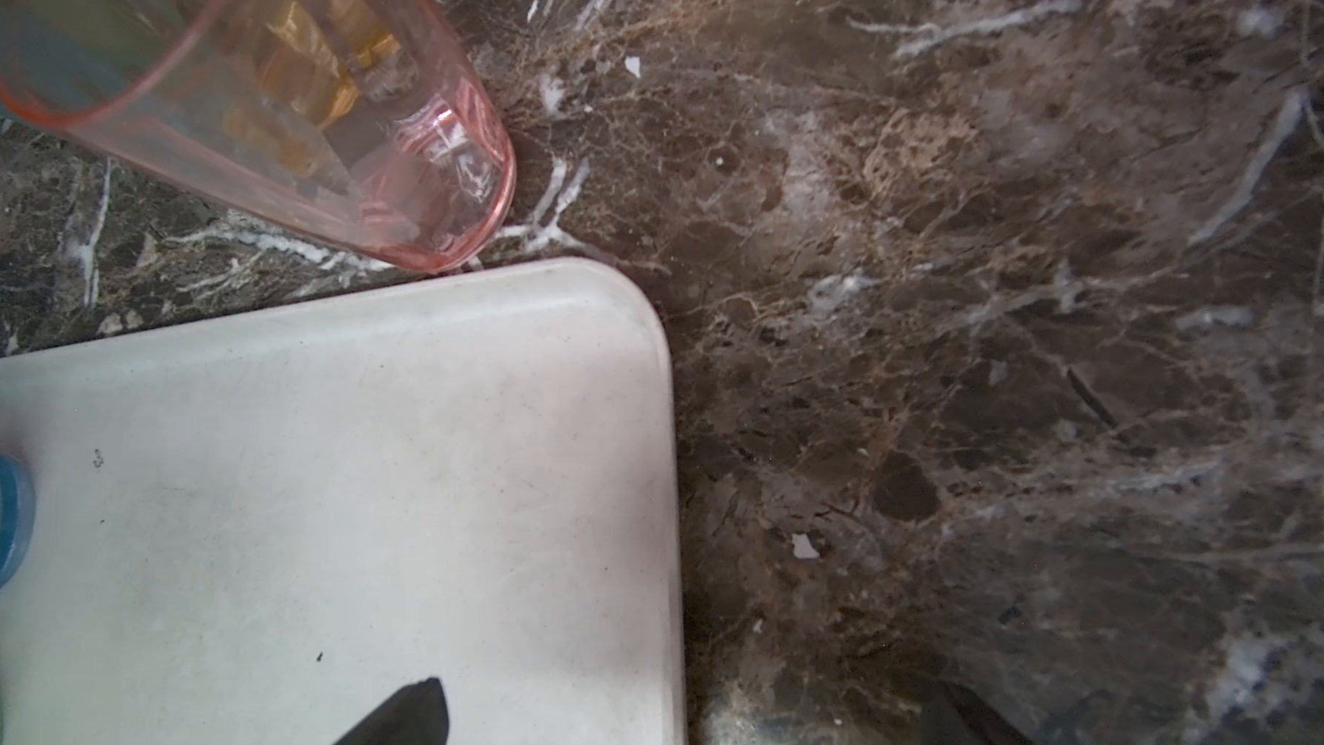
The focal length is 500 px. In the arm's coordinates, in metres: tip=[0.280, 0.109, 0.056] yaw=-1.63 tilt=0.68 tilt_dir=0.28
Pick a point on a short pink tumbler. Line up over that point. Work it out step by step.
Short pink tumbler: at (285, 90)
Going straight down, the gripper lands at: (724, 649)
Error right in the image ≈ -0.075 m
Error up in the image ≈ 0.113 m
Image right, in the arm's axes = (cos(yaw), sin(yaw)) = (cos(-1.63), sin(-1.63)) = (-0.059, -0.998)
Image up, in the arm's axes = (-sin(yaw), cos(yaw)) = (0.998, -0.059)
Move = error right · image right + error up · image up = -0.075 · (-0.059, -0.998) + 0.113 · (0.998, -0.059) = (0.117, 0.068) m
New position = tip + move = (0.280, 0.109) + (0.117, 0.068) = (0.397, 0.177) m
Length of the move = √(0.117² + 0.068²) = 0.135 m
Already lined up (within 0.02 m)? 0.135 ≥ 0.02, so no
